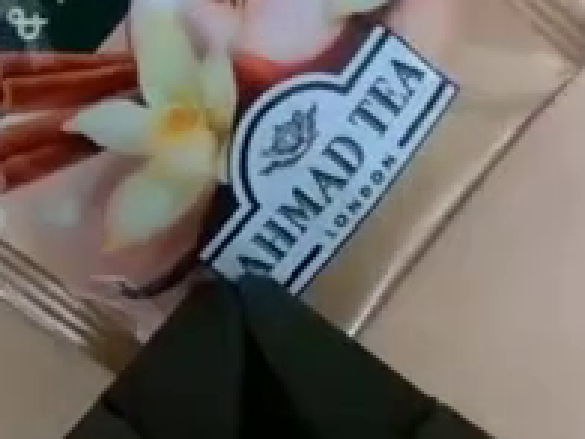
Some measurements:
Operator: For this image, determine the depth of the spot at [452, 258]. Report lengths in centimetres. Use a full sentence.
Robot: Relative to the camera, the spot at [452, 258] sits at a depth of 10.3 centimetres.
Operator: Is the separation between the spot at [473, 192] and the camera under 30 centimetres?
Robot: yes
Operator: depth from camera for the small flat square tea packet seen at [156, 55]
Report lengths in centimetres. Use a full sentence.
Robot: Relative to the camera, the small flat square tea packet seen at [156, 55] sits at a depth of 9.4 centimetres.
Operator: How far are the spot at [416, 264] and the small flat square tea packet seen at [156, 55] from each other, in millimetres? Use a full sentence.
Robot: The distance separating the spot at [416, 264] and the small flat square tea packet seen at [156, 55] is roughly 34 millimetres.
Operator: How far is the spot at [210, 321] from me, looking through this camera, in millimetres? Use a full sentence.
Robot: The spot at [210, 321] has a depth from the camera of 92 millimetres.
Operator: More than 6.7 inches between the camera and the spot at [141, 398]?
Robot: no
